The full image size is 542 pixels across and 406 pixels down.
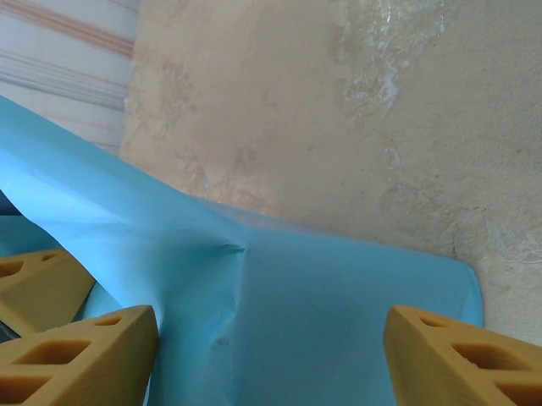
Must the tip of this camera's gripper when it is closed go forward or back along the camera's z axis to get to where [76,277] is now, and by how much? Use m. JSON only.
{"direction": "forward", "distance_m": 0.045}

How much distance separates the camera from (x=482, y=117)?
0.169 metres

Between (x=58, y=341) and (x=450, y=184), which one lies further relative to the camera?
(x=450, y=184)

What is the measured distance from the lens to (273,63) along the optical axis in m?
0.298

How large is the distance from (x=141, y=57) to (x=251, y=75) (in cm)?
34.2

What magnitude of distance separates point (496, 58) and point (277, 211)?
176mm

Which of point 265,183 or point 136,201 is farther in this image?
point 265,183

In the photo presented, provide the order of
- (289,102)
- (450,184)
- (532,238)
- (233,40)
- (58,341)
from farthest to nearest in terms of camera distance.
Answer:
(233,40) > (289,102) > (450,184) > (532,238) > (58,341)

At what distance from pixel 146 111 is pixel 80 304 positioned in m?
0.450

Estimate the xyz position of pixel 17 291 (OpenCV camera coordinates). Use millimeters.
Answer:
(-92, 33, 121)

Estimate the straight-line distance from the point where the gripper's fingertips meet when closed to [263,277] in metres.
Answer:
0.014

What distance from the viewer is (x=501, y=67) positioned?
0.538 ft

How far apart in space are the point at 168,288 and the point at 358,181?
16.1 centimetres

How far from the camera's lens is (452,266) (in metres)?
0.157

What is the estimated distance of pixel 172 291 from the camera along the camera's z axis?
0.092m

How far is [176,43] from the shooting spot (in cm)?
46.2

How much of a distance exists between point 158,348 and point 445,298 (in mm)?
118

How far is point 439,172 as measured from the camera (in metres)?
0.183

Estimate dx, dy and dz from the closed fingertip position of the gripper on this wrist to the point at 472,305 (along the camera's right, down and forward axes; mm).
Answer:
(95, 15, 61)

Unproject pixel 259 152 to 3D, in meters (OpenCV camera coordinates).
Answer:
(-0.009, -0.044, 0.304)

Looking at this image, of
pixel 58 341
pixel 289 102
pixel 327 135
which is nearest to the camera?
pixel 58 341

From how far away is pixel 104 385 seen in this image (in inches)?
2.66

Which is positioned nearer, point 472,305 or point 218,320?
point 218,320

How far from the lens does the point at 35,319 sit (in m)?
0.126

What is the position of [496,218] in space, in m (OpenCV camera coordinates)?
(0.111, 0.009, 0.161)

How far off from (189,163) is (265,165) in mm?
145

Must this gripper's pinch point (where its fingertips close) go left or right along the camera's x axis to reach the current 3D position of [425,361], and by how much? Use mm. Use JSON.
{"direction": "right", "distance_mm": 33}
